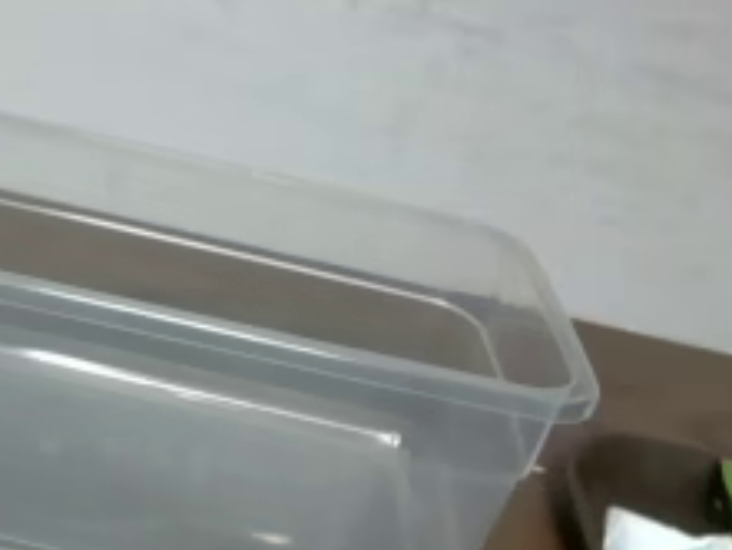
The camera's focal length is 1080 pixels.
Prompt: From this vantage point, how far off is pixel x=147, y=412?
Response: 31.9 cm

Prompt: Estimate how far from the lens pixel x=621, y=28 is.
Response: 59.1 cm

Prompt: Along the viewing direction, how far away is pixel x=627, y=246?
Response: 64.2 cm

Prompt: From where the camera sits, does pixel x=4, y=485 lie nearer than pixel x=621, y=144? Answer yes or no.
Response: Yes

